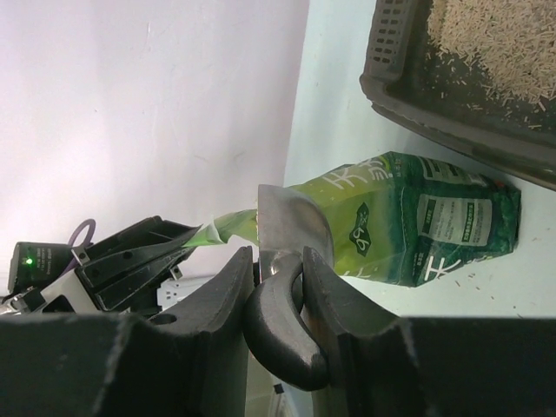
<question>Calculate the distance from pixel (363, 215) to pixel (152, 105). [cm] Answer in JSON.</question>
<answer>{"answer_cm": 66.6}</answer>
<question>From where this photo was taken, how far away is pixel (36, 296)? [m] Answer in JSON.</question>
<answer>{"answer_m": 0.324}</answer>
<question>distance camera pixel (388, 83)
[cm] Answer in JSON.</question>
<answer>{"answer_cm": 38.9}</answer>
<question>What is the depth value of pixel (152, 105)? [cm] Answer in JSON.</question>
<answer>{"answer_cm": 78.3}</answer>
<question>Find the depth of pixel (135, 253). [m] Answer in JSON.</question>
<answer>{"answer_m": 0.337}</answer>
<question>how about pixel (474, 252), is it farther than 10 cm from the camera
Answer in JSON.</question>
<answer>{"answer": true}</answer>
